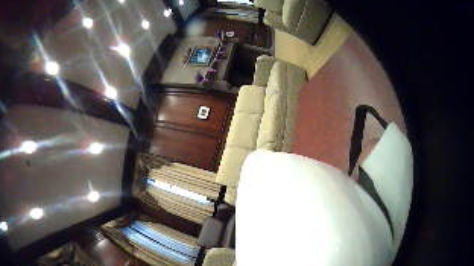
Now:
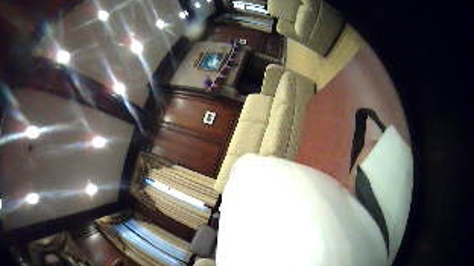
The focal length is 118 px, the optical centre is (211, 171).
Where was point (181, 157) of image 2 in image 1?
[179, 154]
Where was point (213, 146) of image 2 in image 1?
[210, 140]
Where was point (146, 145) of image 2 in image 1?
[143, 146]
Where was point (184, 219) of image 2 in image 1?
[189, 215]
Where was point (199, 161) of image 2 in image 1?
[198, 157]
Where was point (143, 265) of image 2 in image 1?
[153, 264]
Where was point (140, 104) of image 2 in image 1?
[133, 106]
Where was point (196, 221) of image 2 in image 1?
[201, 215]
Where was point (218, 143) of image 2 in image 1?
[214, 137]
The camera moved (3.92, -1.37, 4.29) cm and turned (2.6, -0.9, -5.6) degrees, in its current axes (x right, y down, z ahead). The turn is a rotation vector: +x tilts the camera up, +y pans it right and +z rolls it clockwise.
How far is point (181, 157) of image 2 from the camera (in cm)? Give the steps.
Same point in image 1: (179, 154)
Lens distortion: small
With the camera's turn undone = (179, 154) rotated by (-2.6, 0.9, 5.6) degrees = (183, 157)
Parallax in x = 183 - 181 = 2 px, too small to triangulate
Depth by eye ≈ 334.6 cm
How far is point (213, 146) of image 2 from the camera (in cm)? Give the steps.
Same point in image 1: (210, 140)
Lens distortion: small
With the camera's turn undone = (210, 140) rotated by (-2.6, 0.9, 5.6) degrees = (215, 146)
Parallax in x = 215 - 213 = 2 px, too small to triangulate
Depth by eye ≈ 314.0 cm
